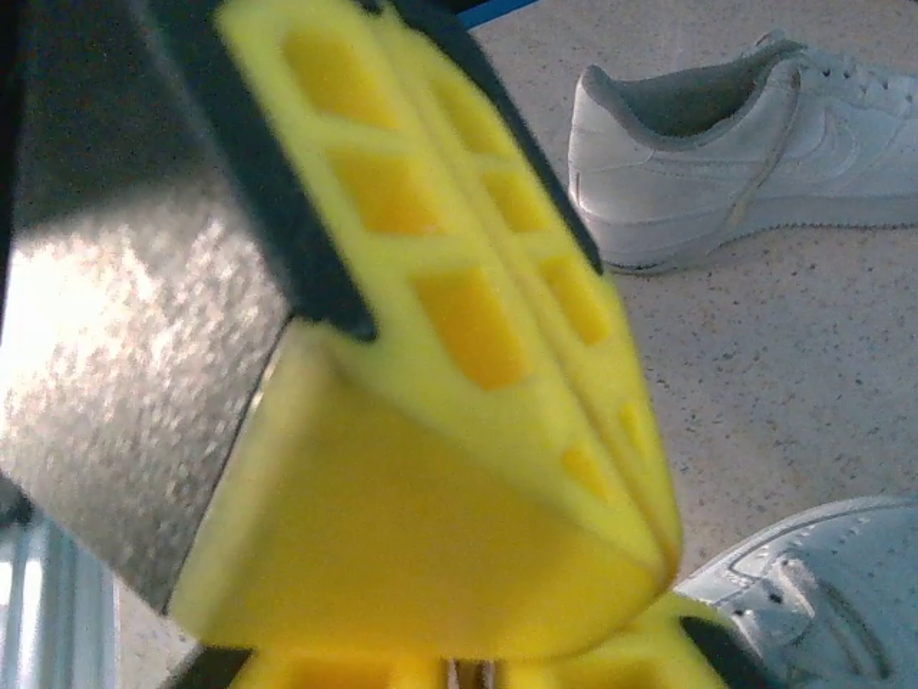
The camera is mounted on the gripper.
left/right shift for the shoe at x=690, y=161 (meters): 0.117 right
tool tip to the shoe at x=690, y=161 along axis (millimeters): 237
